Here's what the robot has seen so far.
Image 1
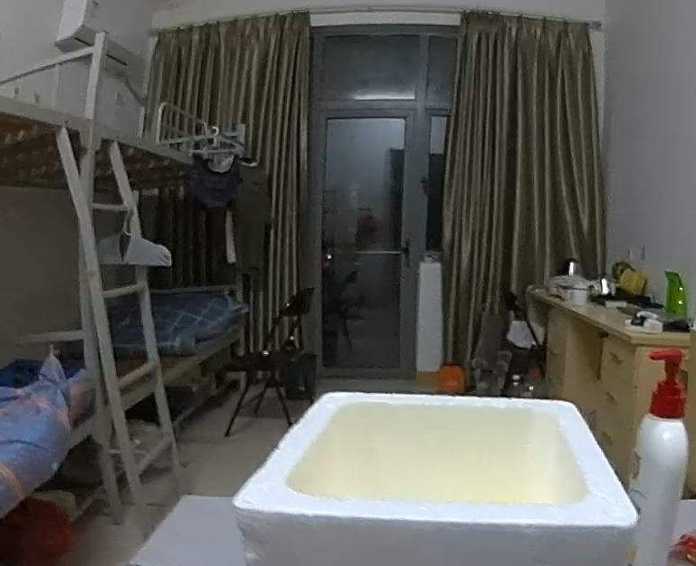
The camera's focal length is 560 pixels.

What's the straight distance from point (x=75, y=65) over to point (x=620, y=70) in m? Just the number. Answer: 3.48
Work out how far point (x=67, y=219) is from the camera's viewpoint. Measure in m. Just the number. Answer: 3.16
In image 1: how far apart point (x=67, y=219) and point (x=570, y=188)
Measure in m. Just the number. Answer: 3.28
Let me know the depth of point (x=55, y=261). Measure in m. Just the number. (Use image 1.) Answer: 3.04
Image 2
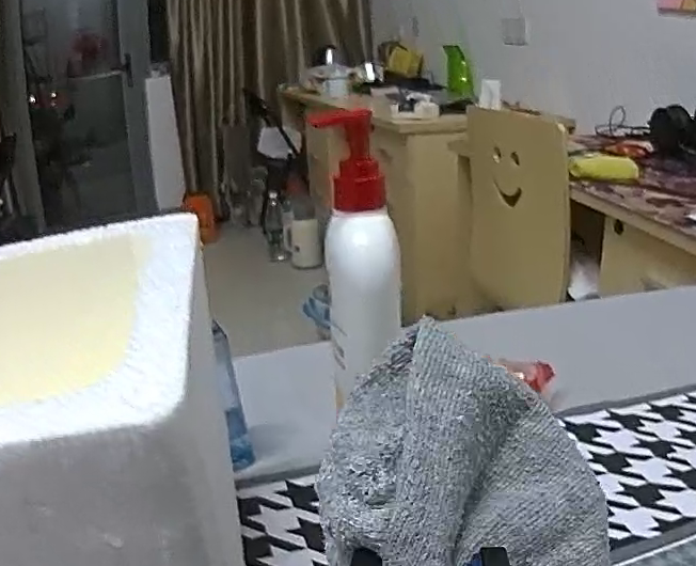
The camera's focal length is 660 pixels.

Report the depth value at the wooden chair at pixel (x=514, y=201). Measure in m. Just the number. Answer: 1.22
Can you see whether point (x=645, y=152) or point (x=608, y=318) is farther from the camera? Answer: point (x=645, y=152)
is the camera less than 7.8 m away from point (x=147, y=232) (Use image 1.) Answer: yes
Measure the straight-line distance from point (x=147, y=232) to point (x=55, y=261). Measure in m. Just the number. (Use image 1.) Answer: 1.01
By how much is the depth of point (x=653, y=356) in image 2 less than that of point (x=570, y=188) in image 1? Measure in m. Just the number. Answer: 3.17
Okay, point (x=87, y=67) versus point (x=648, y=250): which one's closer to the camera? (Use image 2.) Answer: point (x=648, y=250)
